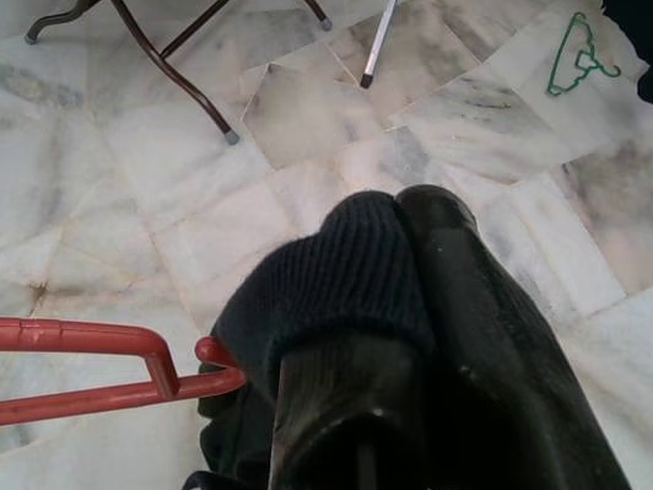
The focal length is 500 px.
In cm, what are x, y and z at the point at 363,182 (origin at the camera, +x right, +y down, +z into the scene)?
(7.7, -13.0, 102.5)

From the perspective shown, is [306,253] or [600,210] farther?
[600,210]

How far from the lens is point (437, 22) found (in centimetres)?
131.2

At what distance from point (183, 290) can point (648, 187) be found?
98.1cm

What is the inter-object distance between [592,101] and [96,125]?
3.773 feet

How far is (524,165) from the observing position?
1076 mm

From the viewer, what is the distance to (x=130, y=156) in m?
1.023

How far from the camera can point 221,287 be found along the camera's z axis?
0.899 m

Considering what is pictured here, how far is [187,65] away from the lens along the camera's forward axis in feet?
3.827

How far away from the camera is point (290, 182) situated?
3.330 ft

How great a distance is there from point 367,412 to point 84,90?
1.244 m

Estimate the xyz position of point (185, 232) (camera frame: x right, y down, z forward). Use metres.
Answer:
(-0.269, -0.024, 0.946)

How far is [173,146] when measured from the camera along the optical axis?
1.042 m

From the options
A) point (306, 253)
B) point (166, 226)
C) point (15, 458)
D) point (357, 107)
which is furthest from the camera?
point (357, 107)

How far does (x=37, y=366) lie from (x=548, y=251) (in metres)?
0.945

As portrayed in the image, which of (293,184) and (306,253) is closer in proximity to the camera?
(306,253)

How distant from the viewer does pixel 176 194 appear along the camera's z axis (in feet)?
3.232

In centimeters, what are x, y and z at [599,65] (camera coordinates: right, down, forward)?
(69.3, -45.6, 125.7)

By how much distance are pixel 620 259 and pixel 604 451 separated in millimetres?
1048

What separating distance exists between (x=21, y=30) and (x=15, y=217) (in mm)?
571

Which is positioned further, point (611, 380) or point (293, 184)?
point (293, 184)

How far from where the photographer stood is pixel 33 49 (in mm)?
1168

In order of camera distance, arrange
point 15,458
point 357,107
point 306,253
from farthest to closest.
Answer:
point 357,107 > point 15,458 > point 306,253
